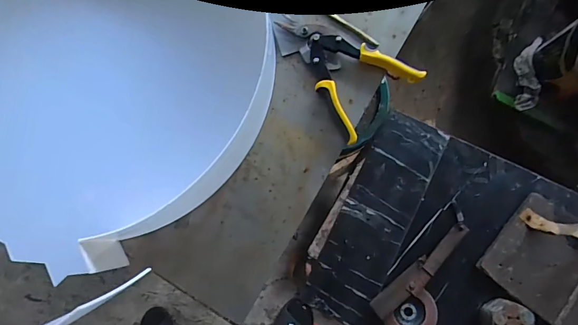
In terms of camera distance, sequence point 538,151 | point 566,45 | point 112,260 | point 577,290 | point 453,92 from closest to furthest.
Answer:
point 112,260 → point 577,290 → point 566,45 → point 538,151 → point 453,92

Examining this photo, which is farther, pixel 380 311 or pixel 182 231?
pixel 380 311

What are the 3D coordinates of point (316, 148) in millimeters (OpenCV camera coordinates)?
(42, -21, 570)

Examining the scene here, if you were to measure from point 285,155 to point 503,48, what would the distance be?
1.01m

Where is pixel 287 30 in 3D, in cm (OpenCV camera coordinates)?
(-0.2, -20.5, 58.6)

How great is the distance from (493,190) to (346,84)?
1.218 ft

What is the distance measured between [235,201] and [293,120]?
0.15 meters

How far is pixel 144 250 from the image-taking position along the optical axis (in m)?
0.56

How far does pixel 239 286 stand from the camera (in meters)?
0.54

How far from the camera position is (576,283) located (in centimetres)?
63.1

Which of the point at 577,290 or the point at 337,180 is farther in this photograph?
the point at 337,180

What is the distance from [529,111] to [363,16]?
2.743ft

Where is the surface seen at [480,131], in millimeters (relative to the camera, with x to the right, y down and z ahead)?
(617, -100, 1221)

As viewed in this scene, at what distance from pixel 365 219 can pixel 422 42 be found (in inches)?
35.74

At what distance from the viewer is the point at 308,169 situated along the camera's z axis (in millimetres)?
566

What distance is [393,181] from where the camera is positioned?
2.397ft

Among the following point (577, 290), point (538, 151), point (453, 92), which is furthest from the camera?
point (453, 92)

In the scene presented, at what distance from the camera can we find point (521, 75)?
116.4 cm

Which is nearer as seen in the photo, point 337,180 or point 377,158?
point 377,158

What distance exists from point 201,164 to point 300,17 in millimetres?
327

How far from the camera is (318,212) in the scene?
1272 mm

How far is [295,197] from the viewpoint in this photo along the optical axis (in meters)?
0.56

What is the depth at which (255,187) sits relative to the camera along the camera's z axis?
563mm
